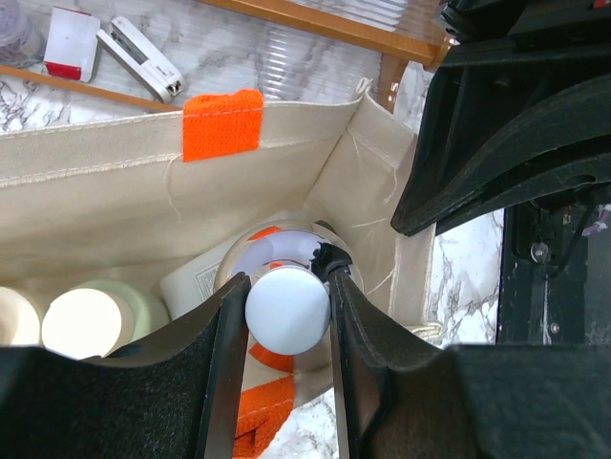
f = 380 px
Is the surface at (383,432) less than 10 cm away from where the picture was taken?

yes

